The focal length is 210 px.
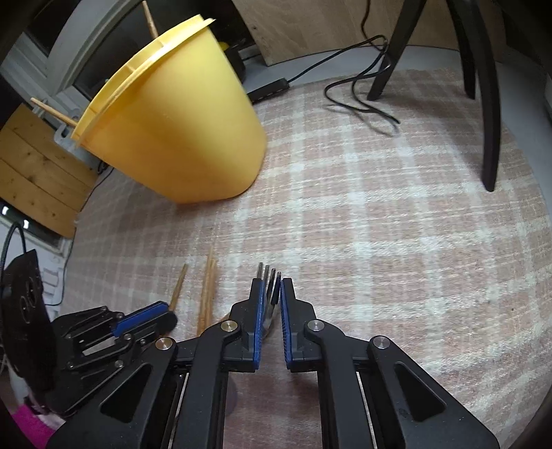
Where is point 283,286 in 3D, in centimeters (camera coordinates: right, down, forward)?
(0.6, 3.1, 11.3)

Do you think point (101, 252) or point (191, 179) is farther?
point (101, 252)

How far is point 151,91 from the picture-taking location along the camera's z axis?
0.083m

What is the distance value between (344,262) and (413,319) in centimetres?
5.9

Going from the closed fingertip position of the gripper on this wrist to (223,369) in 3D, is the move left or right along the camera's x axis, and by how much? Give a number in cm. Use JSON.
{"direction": "left", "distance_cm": 1.8}

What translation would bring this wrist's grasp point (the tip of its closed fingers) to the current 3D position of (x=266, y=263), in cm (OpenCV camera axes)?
(-0.5, -1.2, 2.2)

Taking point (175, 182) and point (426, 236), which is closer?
point (426, 236)

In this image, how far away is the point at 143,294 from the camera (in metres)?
0.193

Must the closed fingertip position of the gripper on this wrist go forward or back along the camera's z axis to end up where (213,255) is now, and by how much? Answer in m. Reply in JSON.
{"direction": "forward", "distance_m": 0.044}

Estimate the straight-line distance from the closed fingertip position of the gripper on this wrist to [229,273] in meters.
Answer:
0.046

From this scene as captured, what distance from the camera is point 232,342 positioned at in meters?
0.074

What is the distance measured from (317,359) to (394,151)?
0.523 ft

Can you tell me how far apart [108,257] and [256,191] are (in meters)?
0.267

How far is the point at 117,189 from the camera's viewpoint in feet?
1.142

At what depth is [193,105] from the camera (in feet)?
0.350

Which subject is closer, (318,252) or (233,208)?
(318,252)

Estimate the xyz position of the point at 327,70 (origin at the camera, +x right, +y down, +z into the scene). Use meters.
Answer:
(0.078, -0.228, 0.234)

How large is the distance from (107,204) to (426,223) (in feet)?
1.662

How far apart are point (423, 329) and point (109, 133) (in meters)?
0.231

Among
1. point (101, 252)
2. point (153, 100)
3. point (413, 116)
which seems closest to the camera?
point (153, 100)

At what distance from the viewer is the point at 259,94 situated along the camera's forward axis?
0.768 feet

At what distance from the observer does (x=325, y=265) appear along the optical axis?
13.4cm

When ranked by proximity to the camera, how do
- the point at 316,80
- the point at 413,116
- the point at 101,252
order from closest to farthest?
the point at 413,116
the point at 316,80
the point at 101,252

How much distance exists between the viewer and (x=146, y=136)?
109 mm

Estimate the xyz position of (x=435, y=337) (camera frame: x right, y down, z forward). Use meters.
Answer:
(0.096, 0.063, 0.085)

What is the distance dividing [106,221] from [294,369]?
41.1 centimetres

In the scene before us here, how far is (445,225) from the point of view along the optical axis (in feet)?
0.353
